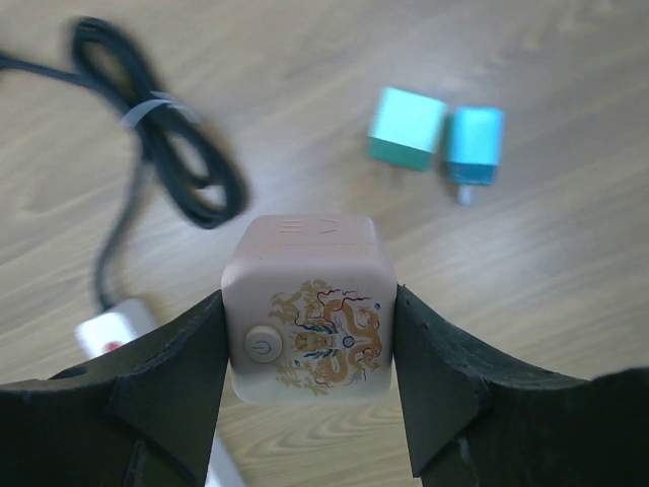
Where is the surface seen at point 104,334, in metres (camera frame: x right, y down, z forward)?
(-0.175, 0.069, 0.314)

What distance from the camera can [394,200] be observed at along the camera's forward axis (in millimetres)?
294

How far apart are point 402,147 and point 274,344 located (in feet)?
0.59

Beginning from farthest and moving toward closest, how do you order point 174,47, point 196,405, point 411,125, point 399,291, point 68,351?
point 68,351 > point 174,47 > point 411,125 > point 399,291 > point 196,405

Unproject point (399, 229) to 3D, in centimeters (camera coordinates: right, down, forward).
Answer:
(5.4, -1.3, 29.8)

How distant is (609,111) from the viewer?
26.3 centimetres

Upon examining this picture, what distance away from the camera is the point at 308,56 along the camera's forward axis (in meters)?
0.28

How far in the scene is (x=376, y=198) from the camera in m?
0.29

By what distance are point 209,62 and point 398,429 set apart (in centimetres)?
32.6

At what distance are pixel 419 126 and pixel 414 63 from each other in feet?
0.17

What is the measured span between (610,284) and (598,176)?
80 millimetres

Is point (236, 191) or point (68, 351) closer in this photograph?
point (236, 191)

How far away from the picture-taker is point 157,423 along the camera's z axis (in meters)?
0.08

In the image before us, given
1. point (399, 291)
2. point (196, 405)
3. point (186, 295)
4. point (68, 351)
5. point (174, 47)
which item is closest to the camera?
point (196, 405)

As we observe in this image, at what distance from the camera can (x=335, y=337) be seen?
4.69 inches

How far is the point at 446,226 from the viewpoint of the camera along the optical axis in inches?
11.57

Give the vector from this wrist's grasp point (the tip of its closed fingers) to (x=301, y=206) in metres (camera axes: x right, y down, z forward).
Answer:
(-0.013, -0.050, 0.154)

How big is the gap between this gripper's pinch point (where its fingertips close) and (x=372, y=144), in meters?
0.15

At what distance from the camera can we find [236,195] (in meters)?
0.30

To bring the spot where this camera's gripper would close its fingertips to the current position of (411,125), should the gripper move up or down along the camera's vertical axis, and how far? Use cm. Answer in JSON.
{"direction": "up", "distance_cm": 9.6}

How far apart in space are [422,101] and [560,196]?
0.397ft

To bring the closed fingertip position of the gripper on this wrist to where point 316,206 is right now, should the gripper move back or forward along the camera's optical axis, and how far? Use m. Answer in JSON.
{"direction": "forward", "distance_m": 0.152}

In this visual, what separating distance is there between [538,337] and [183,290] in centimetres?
28.5

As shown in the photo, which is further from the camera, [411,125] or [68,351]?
[68,351]

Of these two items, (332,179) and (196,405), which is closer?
(196,405)

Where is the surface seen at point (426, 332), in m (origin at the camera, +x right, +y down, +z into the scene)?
(0.025, 0.021, 0.099)

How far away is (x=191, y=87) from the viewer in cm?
29.1
